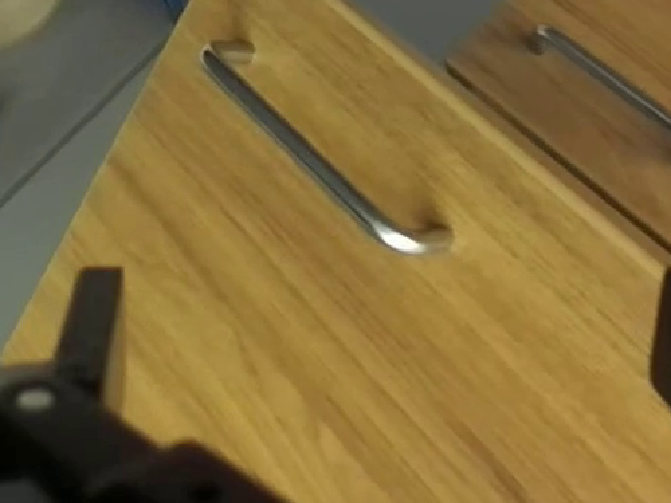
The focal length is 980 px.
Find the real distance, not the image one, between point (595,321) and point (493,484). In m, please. about 0.066 metres
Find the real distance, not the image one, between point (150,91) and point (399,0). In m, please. about 0.588 metres
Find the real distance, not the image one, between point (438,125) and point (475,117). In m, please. about 0.013 metres
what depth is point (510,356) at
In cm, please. about 33.5 centimetres
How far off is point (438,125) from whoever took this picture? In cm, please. about 34.5 centimetres
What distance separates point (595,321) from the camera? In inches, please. about 12.5 inches
